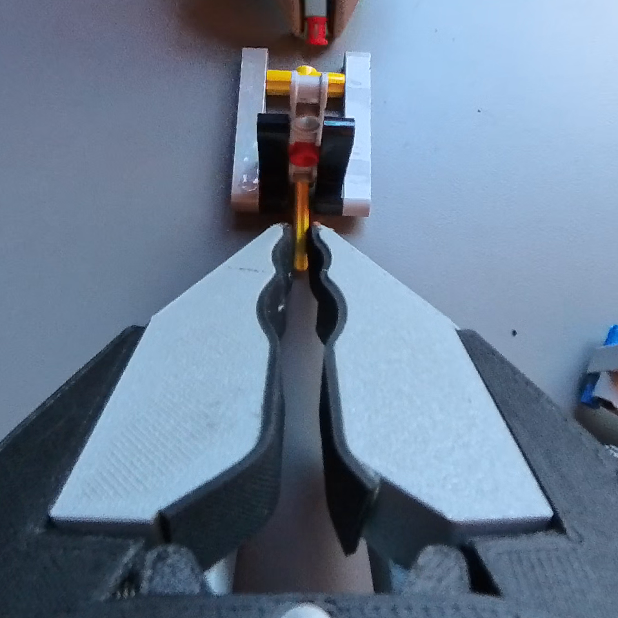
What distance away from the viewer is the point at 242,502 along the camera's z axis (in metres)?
0.071

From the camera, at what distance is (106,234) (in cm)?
15.2

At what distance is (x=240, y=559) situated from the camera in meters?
0.138

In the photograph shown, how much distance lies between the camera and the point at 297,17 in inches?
6.19

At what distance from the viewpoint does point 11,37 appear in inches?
6.38

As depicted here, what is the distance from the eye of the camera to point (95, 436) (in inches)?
2.97

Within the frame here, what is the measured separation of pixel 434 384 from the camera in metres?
0.085

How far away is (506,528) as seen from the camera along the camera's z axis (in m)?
0.066

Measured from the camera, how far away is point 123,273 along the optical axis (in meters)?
0.150
